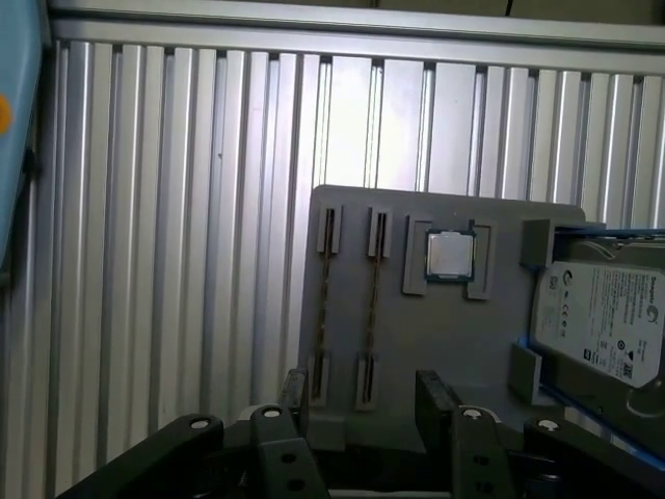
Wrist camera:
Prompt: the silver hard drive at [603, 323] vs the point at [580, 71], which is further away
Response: Comparing how far the silver hard drive at [603, 323] and the point at [580, 71] are from the camera, the farther is the point at [580, 71].

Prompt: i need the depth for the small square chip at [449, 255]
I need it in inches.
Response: The small square chip at [449, 255] lies at roughly 11.6 in from the camera.

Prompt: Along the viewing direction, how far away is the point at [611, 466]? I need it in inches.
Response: The point at [611, 466] is at a depth of 3.4 in.

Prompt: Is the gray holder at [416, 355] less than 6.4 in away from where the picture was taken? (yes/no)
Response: No.

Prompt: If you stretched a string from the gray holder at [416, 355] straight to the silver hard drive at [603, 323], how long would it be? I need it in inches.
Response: The vector from the gray holder at [416, 355] to the silver hard drive at [603, 323] has a length of 5.0 in.

